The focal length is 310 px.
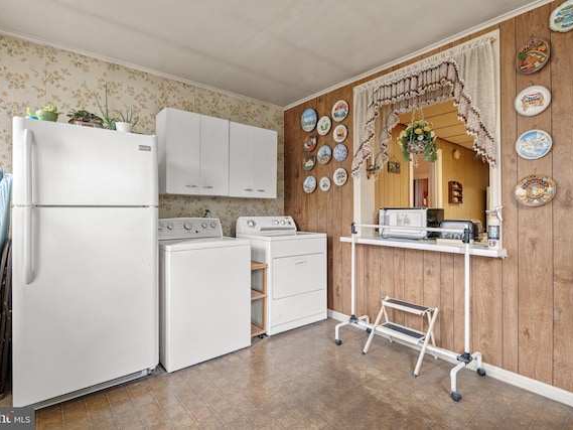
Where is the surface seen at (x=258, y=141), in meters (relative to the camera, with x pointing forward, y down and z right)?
(3.34, -0.80, -0.30)

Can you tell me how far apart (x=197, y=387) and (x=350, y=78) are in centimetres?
306

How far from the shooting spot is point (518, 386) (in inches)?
82.2

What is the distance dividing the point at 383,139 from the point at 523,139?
1.16 metres

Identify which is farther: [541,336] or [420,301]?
[420,301]

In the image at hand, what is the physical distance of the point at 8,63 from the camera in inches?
92.4

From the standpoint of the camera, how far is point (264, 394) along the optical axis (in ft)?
6.63

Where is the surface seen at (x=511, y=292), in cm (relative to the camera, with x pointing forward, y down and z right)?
(213, 54, 156)

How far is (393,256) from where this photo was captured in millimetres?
2881

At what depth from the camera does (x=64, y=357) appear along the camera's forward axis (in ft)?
6.18

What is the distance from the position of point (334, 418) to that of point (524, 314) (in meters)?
1.45

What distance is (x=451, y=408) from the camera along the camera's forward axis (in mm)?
1871

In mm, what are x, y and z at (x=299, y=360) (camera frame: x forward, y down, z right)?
(2480, 1166, 106)

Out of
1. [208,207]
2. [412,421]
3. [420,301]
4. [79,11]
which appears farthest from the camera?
[208,207]

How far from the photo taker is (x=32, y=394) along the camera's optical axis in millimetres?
1795

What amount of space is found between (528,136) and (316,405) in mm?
2213

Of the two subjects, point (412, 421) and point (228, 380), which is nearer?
point (412, 421)

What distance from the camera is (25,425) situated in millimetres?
1681

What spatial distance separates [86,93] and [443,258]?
3.32m

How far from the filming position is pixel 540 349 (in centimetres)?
201

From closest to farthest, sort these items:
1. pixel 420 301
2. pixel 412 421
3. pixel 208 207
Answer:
pixel 412 421 → pixel 420 301 → pixel 208 207

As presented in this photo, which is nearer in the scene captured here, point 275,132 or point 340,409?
point 340,409

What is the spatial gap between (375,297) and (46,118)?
2.99 meters
